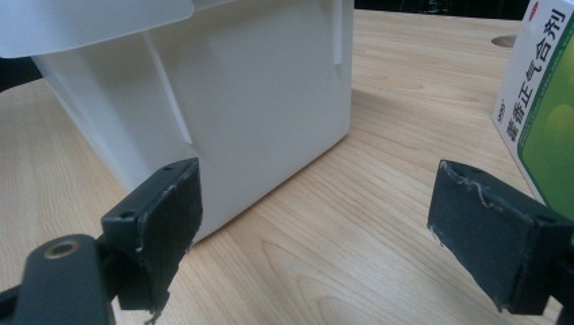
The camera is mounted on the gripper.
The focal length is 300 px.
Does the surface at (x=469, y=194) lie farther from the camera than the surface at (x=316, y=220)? no
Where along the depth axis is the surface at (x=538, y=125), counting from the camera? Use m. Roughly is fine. 0.16
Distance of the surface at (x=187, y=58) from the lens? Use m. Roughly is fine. 0.12
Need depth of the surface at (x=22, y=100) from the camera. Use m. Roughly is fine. 0.41
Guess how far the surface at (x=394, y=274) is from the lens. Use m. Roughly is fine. 0.14
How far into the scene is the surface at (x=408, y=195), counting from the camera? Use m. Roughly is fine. 0.18
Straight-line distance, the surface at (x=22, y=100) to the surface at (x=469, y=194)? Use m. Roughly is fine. 0.55
